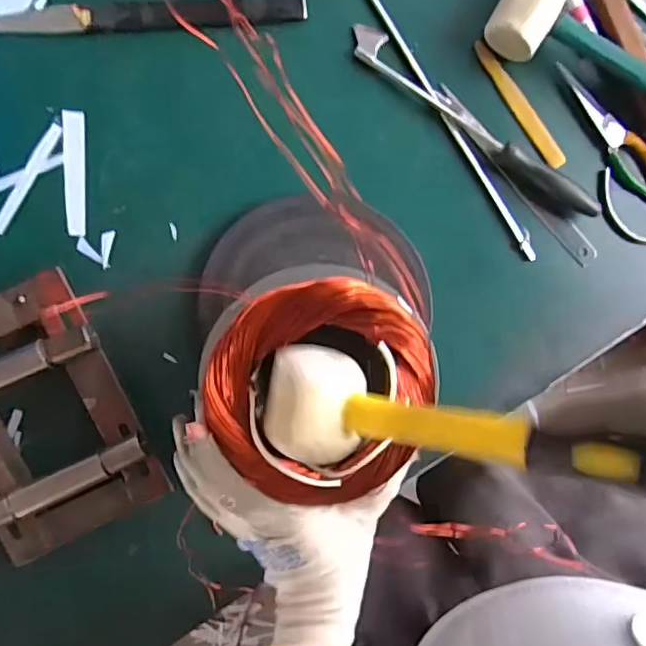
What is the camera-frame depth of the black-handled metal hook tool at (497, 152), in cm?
49.1
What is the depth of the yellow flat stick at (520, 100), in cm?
50.5
